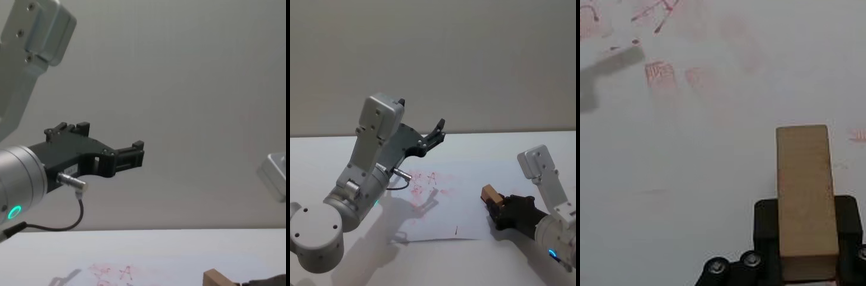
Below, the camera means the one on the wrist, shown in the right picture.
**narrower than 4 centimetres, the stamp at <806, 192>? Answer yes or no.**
yes

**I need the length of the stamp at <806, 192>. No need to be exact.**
5 centimetres

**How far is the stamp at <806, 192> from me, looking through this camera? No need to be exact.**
16 centimetres

